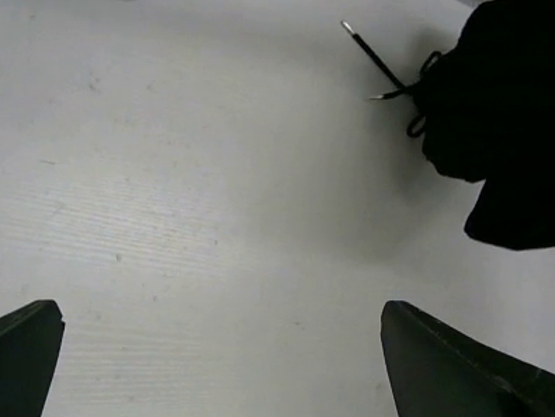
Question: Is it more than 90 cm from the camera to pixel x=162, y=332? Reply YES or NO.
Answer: NO

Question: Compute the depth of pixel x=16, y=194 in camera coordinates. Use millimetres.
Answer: About 357 mm

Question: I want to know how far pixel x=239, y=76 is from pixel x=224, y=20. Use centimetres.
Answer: About 5 cm

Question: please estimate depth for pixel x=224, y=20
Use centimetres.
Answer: About 47 cm

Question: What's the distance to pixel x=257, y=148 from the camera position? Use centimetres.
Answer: About 47 cm

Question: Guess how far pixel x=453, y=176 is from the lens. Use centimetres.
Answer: About 51 cm

